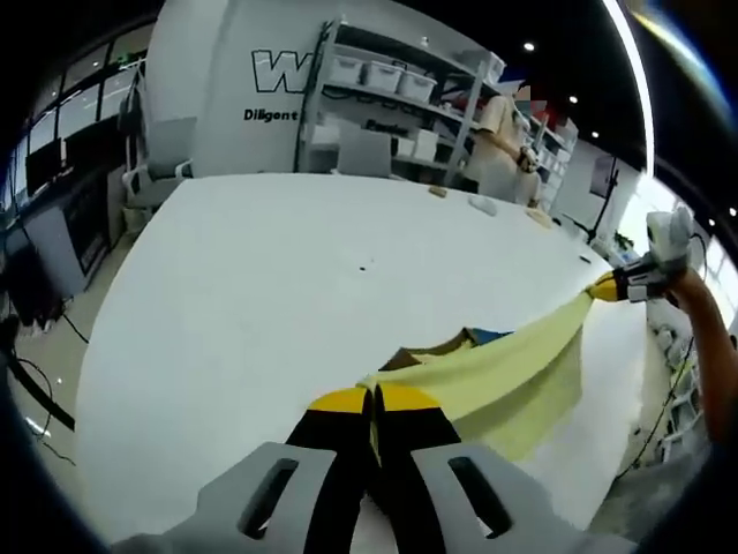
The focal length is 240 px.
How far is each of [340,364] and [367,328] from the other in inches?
3.19

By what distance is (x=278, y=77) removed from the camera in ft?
5.01

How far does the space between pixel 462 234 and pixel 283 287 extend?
66.0 centimetres

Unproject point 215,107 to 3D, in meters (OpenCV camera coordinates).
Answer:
(-1.436, -1.522, 1.447)

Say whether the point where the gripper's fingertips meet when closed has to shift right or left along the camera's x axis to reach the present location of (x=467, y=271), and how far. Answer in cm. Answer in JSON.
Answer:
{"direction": "right", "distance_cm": 24.7}

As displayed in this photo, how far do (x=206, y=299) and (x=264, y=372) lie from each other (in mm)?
163

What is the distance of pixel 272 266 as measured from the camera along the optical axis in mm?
432

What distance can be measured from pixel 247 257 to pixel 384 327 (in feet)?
0.95

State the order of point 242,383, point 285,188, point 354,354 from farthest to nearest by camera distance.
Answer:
point 285,188 → point 354,354 → point 242,383

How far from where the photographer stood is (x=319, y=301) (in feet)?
1.29

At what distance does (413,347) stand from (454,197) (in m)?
1.14

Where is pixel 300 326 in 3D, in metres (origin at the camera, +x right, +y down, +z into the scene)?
(-0.108, 0.072, 0.342)

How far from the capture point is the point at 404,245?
2.061ft

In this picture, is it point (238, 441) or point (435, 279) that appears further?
point (435, 279)

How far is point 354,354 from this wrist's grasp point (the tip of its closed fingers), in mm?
213

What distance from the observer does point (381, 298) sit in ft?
1.44

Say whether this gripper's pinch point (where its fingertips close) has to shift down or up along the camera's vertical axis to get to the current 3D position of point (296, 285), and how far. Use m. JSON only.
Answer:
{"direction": "up", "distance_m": 0.036}

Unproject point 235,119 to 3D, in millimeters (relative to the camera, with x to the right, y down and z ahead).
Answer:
(-1261, -1431, 1615)

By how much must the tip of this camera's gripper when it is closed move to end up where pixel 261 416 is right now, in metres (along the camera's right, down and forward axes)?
(-0.125, 0.106, 0.097)

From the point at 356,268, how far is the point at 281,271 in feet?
0.49

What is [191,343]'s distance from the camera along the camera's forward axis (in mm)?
257

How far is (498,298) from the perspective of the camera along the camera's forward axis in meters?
0.55

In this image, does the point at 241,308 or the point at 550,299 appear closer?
the point at 241,308

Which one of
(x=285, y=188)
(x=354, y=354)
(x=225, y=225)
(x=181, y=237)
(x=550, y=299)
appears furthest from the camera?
(x=285, y=188)

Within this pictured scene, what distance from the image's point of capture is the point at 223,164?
1836 mm

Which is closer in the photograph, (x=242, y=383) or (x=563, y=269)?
(x=242, y=383)

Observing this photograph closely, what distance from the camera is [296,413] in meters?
0.24
